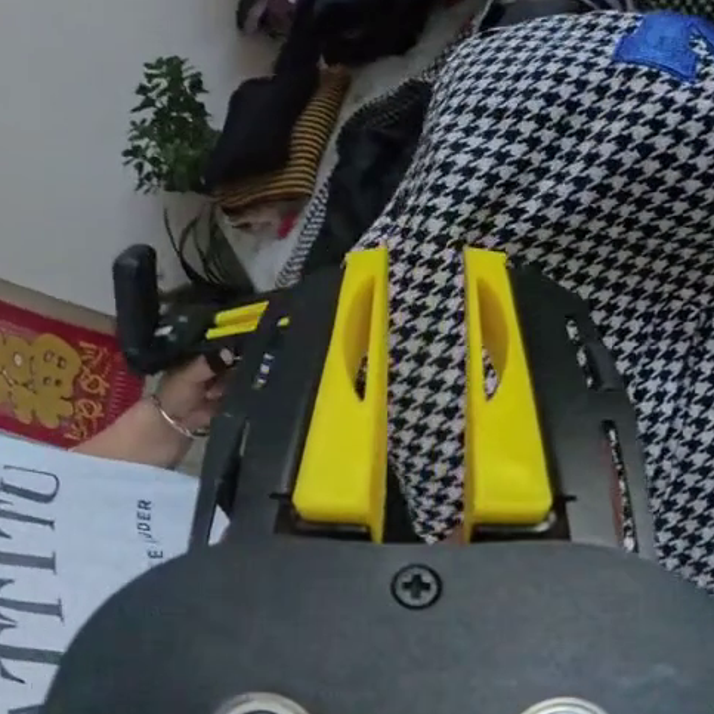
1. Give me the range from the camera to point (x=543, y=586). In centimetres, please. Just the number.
4.9
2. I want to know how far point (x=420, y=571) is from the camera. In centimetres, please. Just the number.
5.3
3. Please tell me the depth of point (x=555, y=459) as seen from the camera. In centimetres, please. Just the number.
6.8
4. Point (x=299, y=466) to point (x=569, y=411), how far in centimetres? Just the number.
5.1
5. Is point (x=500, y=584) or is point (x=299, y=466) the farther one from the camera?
point (x=299, y=466)
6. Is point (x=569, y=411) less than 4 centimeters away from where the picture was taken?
No
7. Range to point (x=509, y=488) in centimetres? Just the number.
6.6
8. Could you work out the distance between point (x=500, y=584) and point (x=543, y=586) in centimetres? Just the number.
0.6
